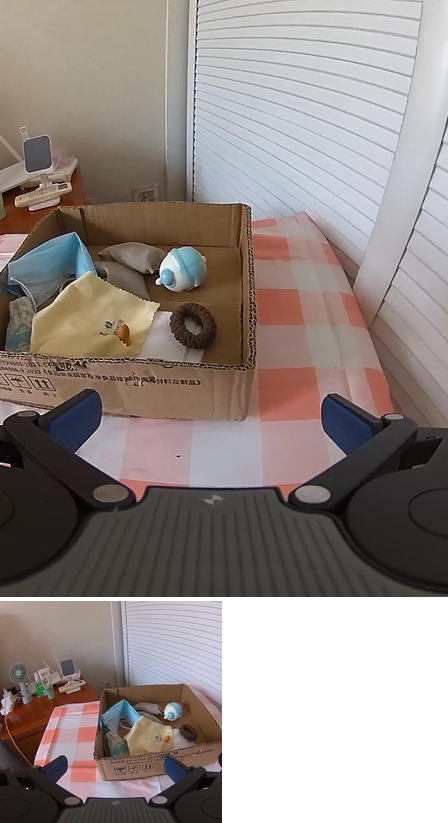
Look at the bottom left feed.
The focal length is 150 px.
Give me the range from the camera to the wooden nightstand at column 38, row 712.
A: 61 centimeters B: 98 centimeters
A
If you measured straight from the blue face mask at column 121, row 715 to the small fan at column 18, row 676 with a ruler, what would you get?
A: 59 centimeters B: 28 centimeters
A
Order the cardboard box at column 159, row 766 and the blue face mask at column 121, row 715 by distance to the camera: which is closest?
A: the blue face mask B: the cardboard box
B
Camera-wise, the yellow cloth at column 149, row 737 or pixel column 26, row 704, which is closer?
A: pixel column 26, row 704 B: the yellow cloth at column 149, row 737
B
